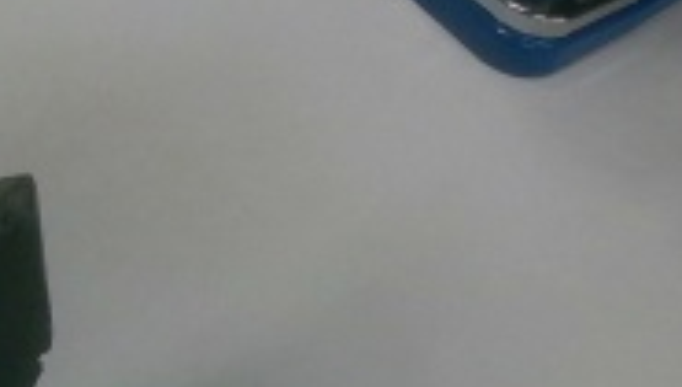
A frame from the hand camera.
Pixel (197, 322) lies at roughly 6.0 in from the camera.
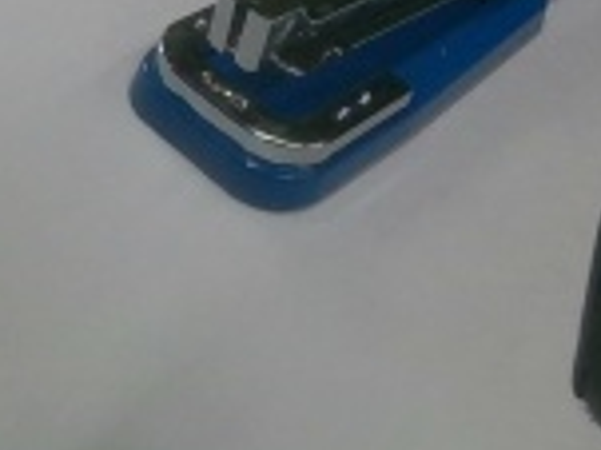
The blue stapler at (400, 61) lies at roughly 9.2 in from the camera.
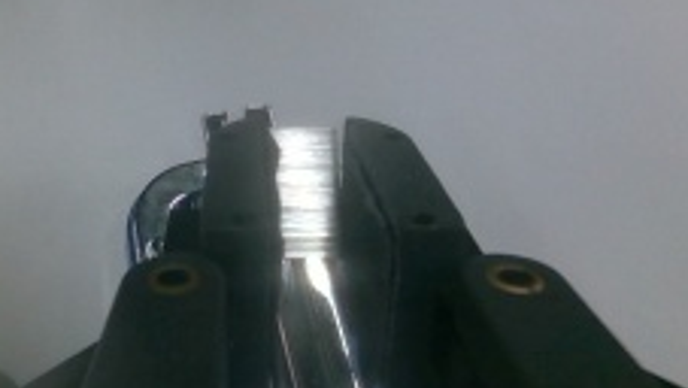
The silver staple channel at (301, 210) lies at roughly 3.7 in from the camera.
